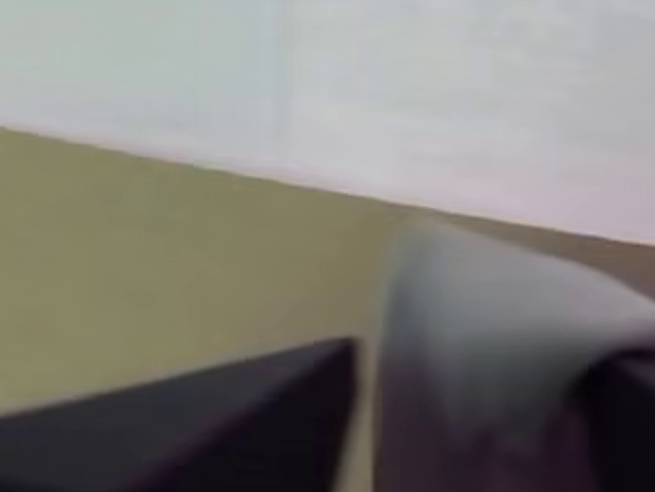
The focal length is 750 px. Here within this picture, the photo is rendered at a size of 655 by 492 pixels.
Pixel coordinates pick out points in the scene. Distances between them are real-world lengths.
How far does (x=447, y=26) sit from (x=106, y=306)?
0.445 ft

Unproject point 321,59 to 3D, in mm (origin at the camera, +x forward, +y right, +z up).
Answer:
(237, -3, 60)

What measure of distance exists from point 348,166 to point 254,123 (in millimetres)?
37

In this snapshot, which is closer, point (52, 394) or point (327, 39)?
point (52, 394)

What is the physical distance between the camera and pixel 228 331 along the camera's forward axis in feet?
0.715

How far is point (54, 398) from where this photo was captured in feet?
0.654

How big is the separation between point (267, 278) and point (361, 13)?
8.7 centimetres

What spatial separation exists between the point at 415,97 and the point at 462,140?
0.078 ft

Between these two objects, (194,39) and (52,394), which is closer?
(52,394)

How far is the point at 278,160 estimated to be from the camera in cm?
27.1

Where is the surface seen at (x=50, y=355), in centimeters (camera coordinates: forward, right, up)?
(20.8, -8.3, -3.3)

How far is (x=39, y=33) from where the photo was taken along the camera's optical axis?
9.71 inches

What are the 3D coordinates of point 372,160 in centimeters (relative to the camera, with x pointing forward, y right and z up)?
(26.3, 1.6, 3.0)

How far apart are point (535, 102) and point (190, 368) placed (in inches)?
5.45

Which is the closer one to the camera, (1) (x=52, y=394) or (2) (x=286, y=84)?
(1) (x=52, y=394)

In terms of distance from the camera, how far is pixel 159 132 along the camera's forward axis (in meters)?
0.271

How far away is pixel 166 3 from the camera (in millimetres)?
230

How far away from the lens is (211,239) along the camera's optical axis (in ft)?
0.790

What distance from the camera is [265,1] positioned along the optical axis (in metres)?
0.224

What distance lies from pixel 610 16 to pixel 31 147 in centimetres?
20.9

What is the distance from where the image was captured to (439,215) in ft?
0.819
